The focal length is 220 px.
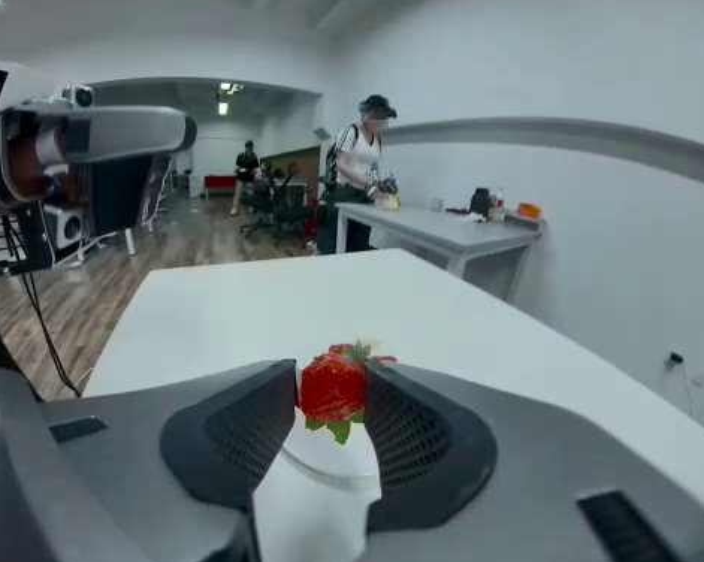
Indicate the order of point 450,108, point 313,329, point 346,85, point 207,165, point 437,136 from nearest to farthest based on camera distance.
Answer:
point 313,329
point 450,108
point 437,136
point 346,85
point 207,165

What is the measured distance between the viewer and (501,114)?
116.3 cm

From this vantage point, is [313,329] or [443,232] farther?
[443,232]

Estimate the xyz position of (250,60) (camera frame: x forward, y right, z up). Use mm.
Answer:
(1816, -1211, 2678)

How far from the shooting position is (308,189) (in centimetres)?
382.2

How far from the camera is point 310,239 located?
3.320 m

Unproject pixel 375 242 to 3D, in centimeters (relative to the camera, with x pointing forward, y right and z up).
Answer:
(264.9, 28.7, 44.6)

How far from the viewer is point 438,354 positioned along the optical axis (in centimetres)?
29.7

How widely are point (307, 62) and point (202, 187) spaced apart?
4.667m

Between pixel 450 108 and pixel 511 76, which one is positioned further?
pixel 450 108

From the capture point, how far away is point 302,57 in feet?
6.953

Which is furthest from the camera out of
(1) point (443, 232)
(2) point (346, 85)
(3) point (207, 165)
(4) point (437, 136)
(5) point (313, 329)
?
(3) point (207, 165)

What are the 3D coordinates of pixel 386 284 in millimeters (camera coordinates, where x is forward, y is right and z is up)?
(461, 70, -8)

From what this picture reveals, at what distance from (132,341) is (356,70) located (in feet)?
11.042

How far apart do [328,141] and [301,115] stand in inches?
61.61

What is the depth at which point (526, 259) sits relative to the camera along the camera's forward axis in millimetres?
1381

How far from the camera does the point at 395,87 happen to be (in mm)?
1806

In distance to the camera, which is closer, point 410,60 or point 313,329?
point 313,329

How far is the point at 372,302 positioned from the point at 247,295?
0.714 ft

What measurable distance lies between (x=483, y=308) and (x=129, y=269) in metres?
3.019

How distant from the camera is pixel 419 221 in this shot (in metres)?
1.138

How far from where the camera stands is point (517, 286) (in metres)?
1.465

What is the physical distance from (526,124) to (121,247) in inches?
178.52
